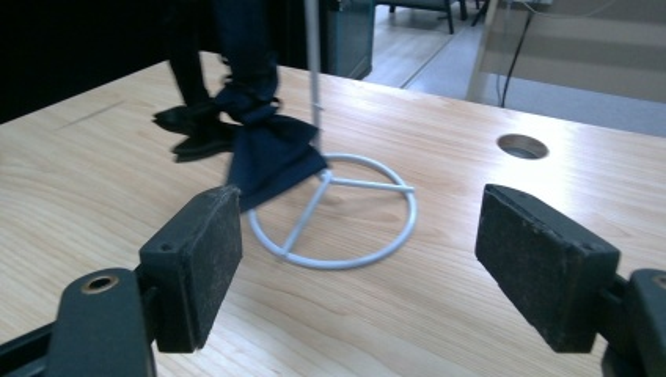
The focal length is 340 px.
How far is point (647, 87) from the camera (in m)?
1.178
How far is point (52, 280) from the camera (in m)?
0.231
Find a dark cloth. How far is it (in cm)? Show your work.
Pixel: (263, 154)
Opposite edges: (228, 176), (314, 133)
Span in the image = √((314 - 228)² + (176 - 133)²) = 96 px
Actual span ≈ 5.8 cm
Depth = focal length · actual span / span in the image = 340 · 5.8 / 96 = 20.5 cm
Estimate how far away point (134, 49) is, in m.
1.168
